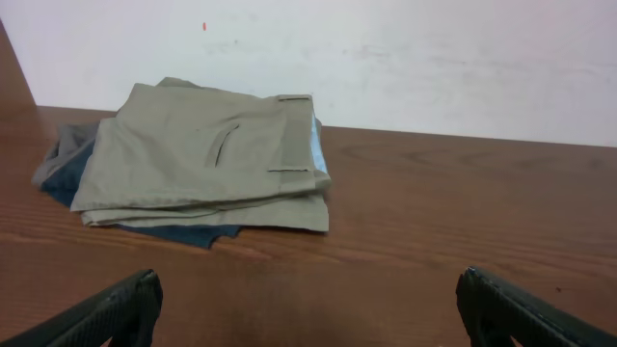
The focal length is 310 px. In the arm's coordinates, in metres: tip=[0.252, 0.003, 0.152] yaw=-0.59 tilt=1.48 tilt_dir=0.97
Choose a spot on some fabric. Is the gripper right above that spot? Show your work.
Fabric: pixel (206, 149)
Spot straight below the gripper: below the image
Gap right in the image ≈ -0.111 m
Gap up in the image ≈ 0.255 m
Image right, in the arm's axes = (cos(yaw), sin(yaw)) = (cos(-0.59), sin(-0.59)) = (0.831, -0.556)
Image up, in the arm's axes = (-sin(yaw), cos(yaw)) = (0.556, 0.831)
Move = gap right · image right + gap up · image up = -0.111 · (0.831, -0.556) + 0.255 · (0.556, 0.831) = (0.050, 0.274) m
New position = tip + move = (0.252, 0.003) + (0.050, 0.274) = (0.302, 0.277) m
Length of the move = √(0.050² + 0.274²) = 0.279 m
Lined up (within 0.02 m)? 0.279 ≥ 0.02, so no
